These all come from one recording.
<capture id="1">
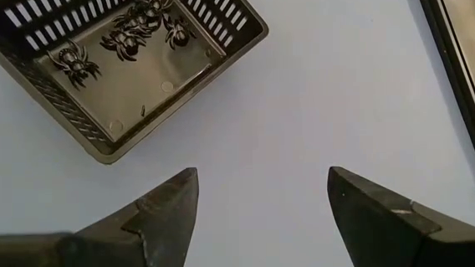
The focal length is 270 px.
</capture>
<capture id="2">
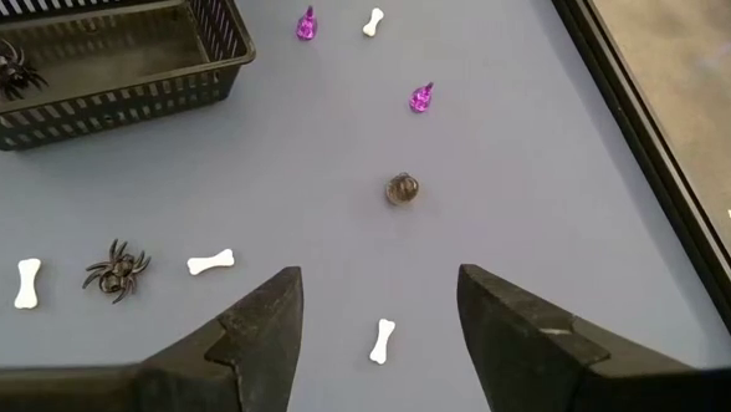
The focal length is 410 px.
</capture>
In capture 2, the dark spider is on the left.
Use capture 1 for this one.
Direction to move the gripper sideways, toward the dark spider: left.
